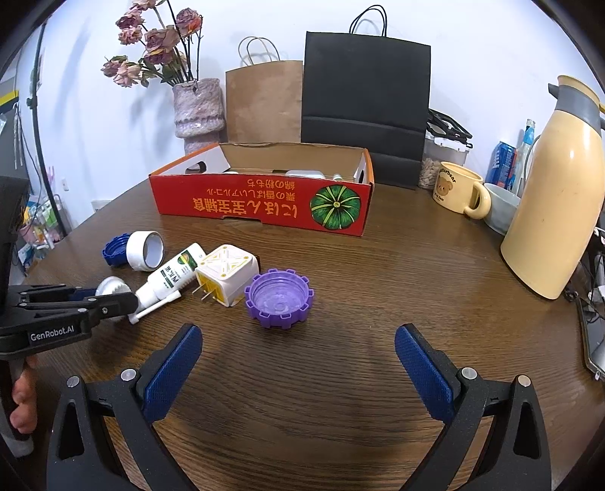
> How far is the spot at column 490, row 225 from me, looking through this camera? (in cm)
Roughly 31.7 cm.
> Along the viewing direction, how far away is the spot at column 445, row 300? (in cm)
I'd say 19.5 cm.
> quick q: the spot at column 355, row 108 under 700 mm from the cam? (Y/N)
Y
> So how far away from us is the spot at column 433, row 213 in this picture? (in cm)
Close to 34.7 cm.
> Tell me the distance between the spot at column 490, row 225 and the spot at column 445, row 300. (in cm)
26.1 cm
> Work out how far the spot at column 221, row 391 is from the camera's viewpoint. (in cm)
About 13.1 cm from the camera.
